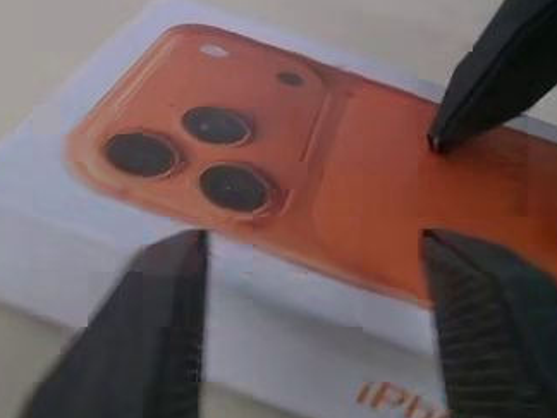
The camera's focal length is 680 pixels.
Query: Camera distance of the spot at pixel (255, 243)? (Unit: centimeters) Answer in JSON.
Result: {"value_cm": 12.8}
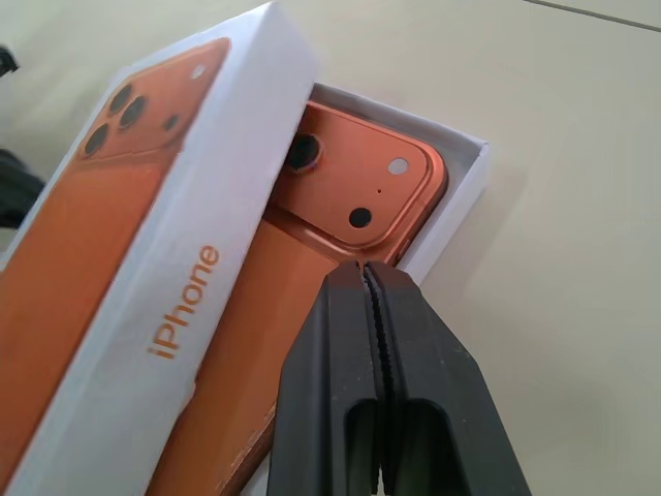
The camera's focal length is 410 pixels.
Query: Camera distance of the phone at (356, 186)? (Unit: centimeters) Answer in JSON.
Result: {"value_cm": 12.0}
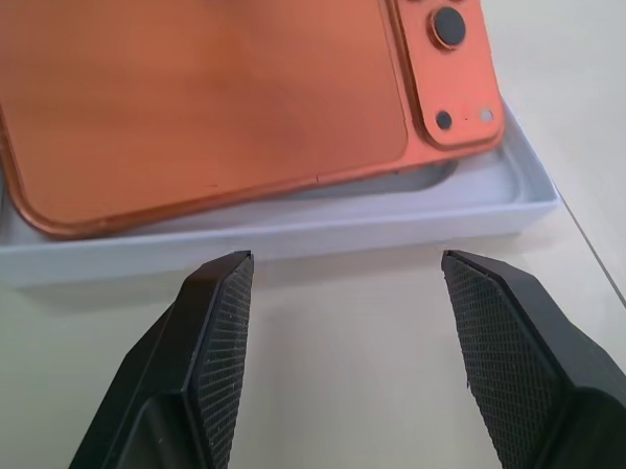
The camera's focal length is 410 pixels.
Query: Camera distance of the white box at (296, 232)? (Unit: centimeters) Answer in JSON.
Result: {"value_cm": 12.8}
